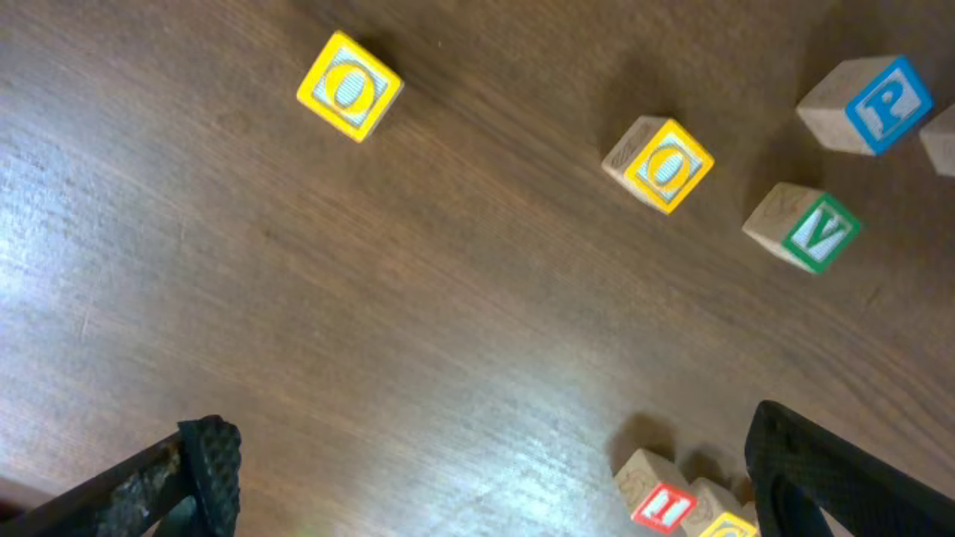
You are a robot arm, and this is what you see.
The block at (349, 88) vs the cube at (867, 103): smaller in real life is the block.
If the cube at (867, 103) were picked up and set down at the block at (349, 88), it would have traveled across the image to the left.
